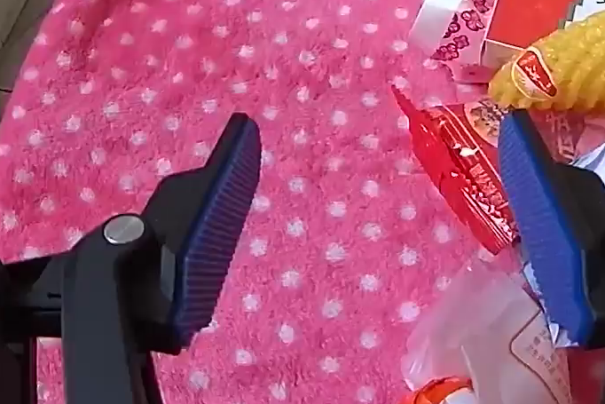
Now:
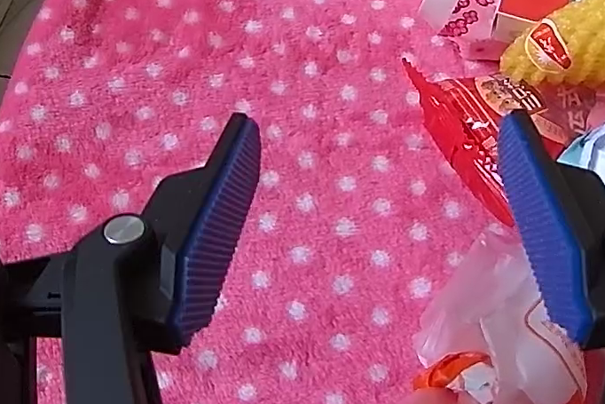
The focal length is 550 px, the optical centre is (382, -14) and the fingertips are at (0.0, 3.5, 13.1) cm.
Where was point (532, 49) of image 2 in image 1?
[518, 76]
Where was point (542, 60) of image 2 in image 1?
[528, 88]
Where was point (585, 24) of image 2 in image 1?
[568, 53]
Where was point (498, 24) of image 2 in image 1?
[486, 50]
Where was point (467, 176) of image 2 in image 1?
[454, 203]
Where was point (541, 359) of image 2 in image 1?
[524, 386]
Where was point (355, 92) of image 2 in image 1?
[346, 117]
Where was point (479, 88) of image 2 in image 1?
[467, 114]
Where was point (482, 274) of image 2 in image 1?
[468, 300]
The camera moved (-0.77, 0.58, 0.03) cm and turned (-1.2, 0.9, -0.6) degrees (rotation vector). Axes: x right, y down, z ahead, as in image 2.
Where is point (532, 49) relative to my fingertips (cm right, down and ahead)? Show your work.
Same point in image 1: (518, 76)
Lens distortion: small
Corrected for the turn = (518, 76) rotated by (1.2, -0.9, 0.6) degrees = (508, 65)
Disparity in x = 508 - 532 = -24 px
Pixels from centre = 508 - 382 = 126 px
Depth = (focal length × move right - pixels from centre × move ahead) / disparity = (550 × (-0.77) - 126 × 0.03) / (-24) = (-423.5 - 3.78) / (-24) = -427.28 / (-24) = 17.8 cm
Right of the camera ≈ 5.0 cm
Down from the camera ≈ 2.1 cm
From the fingertips = (right, down, depth) - fingertips = (5.0, 2.1, 17.8) - (0.0, 3.5, 13.1) = (5.0, -1.4, 4.7) cm
If I closed now, would that point be between the fingertips? no
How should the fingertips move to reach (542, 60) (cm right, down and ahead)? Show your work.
Same point in image 1: (528, 88)
Lens distortion: small
Corrected for the turn = (528, 88) rotated by (1.2, -0.9, 0.6) degrees = (517, 77)
Disparity in x = 517 - 542 = -25 px
Pixels from centre = 517 - 382 = 135 px
Depth = (focal length × move right - pixels from centre × move ahead) / disparity = (550 × (-0.77) - 135 × 0.03) / (-25) = (-423.5 - 4.05) / (-25) = -427.55 / (-25) = 17.1 cm
Right of the camera ≈ 5.2 cm
Down from the camera ≈ 2.4 cm
From the fingertips = (right, down, depth) - fingertips = (5.2, 2.4, 17.1) - (0.0, 3.5, 13.1) = (5.2, -1.1, 4.0) cm
If I closed now, would that point be between the fingertips? no
